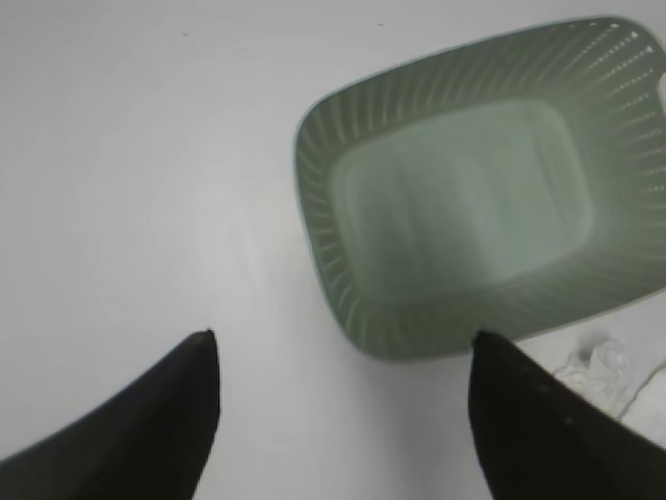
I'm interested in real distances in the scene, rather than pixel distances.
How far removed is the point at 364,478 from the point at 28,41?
361mm

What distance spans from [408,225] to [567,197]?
0.339ft

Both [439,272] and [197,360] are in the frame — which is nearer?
[197,360]

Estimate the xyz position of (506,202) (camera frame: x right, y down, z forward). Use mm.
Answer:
(110, -22, 331)

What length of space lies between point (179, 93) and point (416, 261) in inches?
7.56

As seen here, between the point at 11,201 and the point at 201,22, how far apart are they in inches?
6.71

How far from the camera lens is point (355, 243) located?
0.34 m

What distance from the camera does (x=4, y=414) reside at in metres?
0.33

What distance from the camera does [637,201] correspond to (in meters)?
0.31

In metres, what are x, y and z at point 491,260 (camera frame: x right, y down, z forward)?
(0.102, 0.016, 0.334)

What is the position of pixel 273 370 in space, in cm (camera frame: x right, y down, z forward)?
(-4.1, 8.8, 33.5)

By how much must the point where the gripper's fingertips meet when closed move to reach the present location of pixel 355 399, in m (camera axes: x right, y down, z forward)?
(0.010, 0.075, 0.215)

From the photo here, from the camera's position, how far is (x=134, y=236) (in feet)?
1.10

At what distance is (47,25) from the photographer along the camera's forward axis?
0.34 meters

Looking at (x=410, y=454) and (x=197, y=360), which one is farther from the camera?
(x=410, y=454)

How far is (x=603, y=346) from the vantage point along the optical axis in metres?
0.33

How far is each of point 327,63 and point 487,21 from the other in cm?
11.1

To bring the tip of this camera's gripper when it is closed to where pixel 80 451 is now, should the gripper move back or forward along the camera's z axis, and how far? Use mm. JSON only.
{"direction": "back", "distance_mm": 48}

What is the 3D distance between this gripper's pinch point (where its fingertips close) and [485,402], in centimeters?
3.2

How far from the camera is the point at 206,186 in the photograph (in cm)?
33.8

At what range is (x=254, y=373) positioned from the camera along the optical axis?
335mm

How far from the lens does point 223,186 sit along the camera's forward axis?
33.9cm

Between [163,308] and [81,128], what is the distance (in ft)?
0.43

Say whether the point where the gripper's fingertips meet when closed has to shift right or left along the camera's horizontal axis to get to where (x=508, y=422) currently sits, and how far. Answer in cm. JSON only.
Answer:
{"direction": "right", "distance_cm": 3.0}
